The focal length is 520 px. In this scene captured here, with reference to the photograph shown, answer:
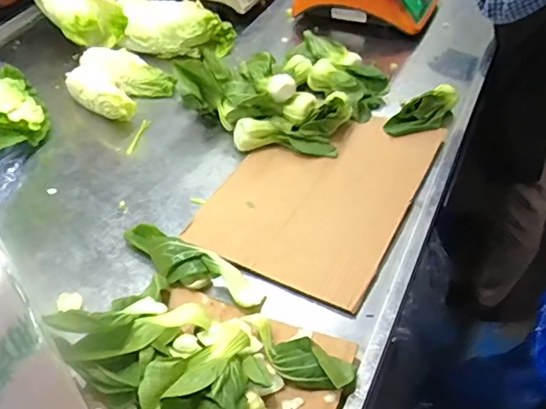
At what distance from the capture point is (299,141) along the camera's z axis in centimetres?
88.1

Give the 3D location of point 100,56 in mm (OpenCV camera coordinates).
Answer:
(-340, -286, 1041)

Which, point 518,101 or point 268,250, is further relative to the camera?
point 518,101

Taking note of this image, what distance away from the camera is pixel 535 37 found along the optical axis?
2.992 ft

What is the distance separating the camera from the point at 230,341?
1.893 feet

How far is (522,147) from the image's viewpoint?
1.080m

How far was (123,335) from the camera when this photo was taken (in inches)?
22.33

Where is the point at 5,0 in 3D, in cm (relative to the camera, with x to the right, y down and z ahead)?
(-62.0, -46.7, 123.2)

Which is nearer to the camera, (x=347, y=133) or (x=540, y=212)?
(x=347, y=133)

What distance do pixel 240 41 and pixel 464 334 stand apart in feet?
2.949

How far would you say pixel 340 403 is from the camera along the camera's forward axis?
0.561 meters

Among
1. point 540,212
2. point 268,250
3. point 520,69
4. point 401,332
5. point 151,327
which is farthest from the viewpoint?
point 540,212

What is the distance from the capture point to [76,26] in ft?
3.430

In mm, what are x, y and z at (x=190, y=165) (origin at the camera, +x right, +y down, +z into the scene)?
(-142, -62, 888)

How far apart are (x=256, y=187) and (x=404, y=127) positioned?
0.282 meters

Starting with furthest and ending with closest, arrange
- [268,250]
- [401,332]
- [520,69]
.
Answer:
[401,332]
[520,69]
[268,250]

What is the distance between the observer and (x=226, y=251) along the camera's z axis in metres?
0.738

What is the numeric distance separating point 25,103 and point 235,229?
19.51 inches

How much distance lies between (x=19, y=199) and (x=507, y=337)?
1208 mm

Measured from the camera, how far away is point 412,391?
3.893 ft

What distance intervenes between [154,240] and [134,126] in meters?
0.335

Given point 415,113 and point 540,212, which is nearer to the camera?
point 415,113

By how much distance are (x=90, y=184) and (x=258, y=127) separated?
11.52 inches
